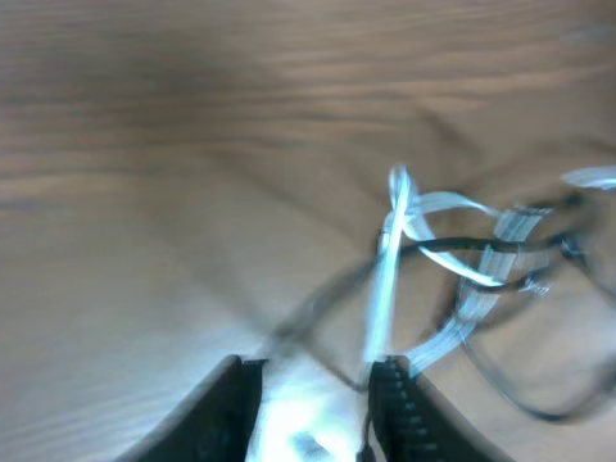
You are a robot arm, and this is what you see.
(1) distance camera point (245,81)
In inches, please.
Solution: 12.1 inches
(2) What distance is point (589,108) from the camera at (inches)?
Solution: 15.2 inches
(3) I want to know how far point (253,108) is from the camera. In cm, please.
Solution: 30.7 centimetres
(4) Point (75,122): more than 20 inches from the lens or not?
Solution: No
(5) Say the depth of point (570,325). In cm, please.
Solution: 35.4 centimetres
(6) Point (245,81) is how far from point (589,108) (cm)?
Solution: 32.2 centimetres
